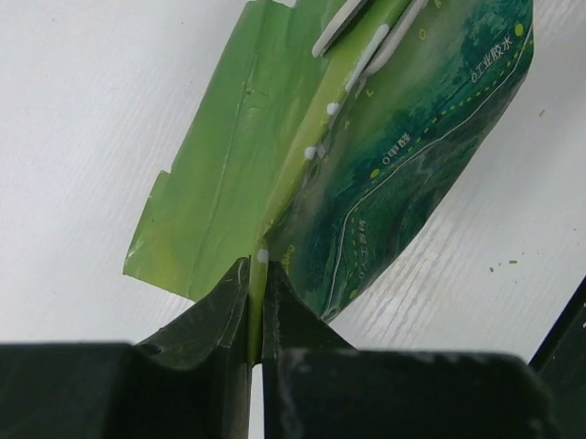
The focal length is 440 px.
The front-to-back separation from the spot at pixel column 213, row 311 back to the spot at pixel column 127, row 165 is 8.4 inches.
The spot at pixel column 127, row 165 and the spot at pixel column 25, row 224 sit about 3.5 inches from each other.
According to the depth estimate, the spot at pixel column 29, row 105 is 12.2 inches from the camera.
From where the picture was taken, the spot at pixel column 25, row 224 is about 12.4 inches away.
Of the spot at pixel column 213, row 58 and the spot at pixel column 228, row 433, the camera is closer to the spot at pixel column 228, row 433.
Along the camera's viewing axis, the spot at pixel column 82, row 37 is 12.1 inches out.
